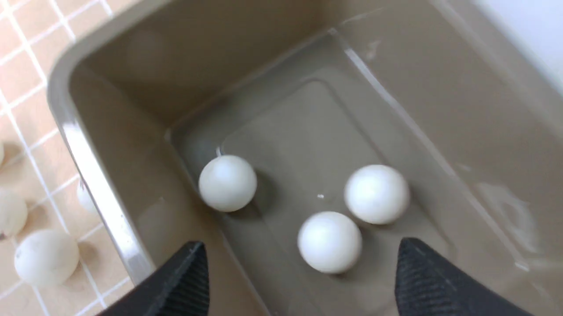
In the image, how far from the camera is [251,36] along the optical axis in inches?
11.89

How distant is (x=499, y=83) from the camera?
21.6 cm

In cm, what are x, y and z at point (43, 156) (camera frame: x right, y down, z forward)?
(-20.2, -0.7, 32.9)

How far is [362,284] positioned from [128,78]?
213 millimetres

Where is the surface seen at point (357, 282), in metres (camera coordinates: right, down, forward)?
(0.046, 0.081, 0.275)

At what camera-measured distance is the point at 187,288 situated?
96mm

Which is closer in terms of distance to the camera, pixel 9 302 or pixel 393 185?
pixel 393 185

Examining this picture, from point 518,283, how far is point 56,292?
12.80 inches

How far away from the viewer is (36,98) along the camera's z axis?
34.5 centimetres

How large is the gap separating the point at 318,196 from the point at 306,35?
5.32 inches

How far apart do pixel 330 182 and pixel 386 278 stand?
0.077m

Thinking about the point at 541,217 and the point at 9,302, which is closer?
the point at 541,217

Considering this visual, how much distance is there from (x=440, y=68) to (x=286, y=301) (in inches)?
7.28

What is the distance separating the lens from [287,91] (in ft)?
1.050

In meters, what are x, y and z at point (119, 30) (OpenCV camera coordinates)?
(-0.104, -0.083, 0.245)

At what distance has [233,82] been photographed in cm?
32.6

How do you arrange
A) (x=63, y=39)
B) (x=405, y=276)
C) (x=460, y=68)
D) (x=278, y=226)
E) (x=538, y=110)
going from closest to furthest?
(x=405, y=276), (x=538, y=110), (x=460, y=68), (x=278, y=226), (x=63, y=39)

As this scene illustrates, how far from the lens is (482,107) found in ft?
0.779

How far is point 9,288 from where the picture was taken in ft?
0.987

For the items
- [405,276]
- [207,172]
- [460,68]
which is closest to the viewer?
[405,276]

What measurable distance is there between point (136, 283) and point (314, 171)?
147 mm

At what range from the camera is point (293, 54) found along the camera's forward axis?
12.95 inches
